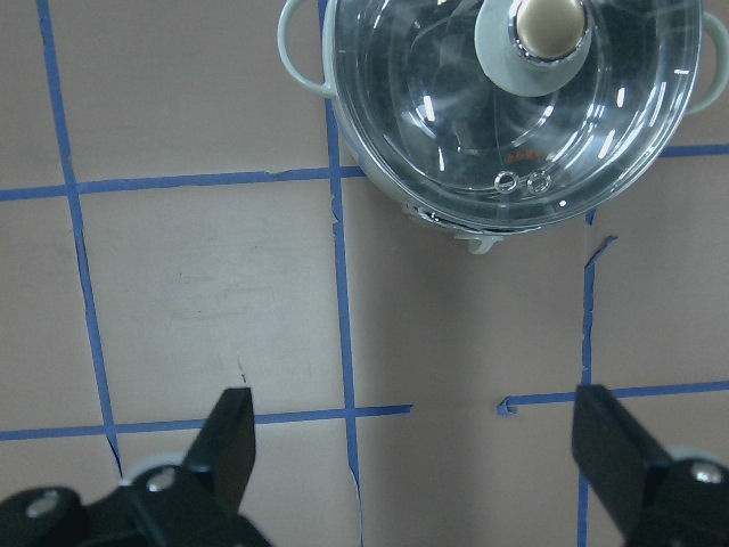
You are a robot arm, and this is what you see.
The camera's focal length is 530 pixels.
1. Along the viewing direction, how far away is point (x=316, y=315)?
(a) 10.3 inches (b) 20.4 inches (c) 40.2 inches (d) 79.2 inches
(b) 20.4 inches
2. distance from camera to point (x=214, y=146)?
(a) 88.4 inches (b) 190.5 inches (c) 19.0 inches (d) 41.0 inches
(c) 19.0 inches
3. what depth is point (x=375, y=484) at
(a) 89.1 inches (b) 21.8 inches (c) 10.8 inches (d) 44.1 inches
(b) 21.8 inches
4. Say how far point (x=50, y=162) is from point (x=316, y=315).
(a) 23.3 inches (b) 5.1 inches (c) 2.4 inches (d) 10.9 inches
(d) 10.9 inches
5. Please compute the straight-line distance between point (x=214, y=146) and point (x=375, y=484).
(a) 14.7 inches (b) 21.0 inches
(a) 14.7 inches
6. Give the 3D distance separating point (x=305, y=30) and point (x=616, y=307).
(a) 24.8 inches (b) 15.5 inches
(b) 15.5 inches
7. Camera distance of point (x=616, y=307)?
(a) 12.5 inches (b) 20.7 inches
(b) 20.7 inches
